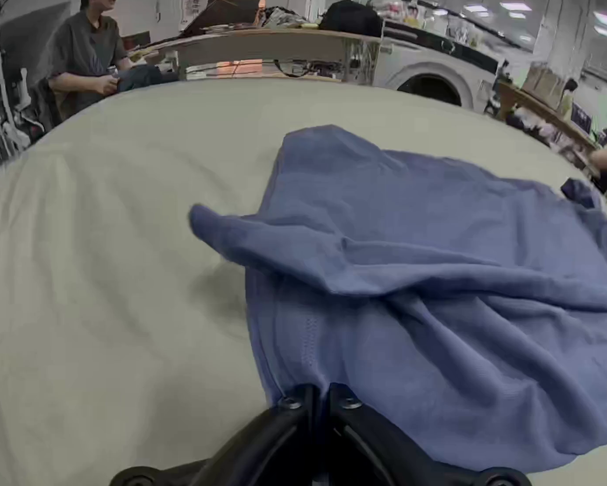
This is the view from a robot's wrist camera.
Which is farther away in this picture, the surface at (180,311) or the surface at (204,202)?
Options: the surface at (204,202) | the surface at (180,311)
=> the surface at (204,202)
Looking at this photo, is the surface at (134,144) or the surface at (144,415) farther from where the picture was taken?
Options: the surface at (144,415) | the surface at (134,144)
=> the surface at (134,144)
which is deeper the surface at (397,91) or the surface at (345,309)
Options: the surface at (397,91) | the surface at (345,309)
=> the surface at (397,91)
Find the distance between the surface at (490,299) and the camera.
Options: 74 millimeters | 122 millimeters
=> 122 millimeters
how far is the surface at (204,202) from the surface at (144,415) in real life
Options: 301 millimeters | 142 millimeters | 32 millimeters | 67 millimeters
=> 142 millimeters
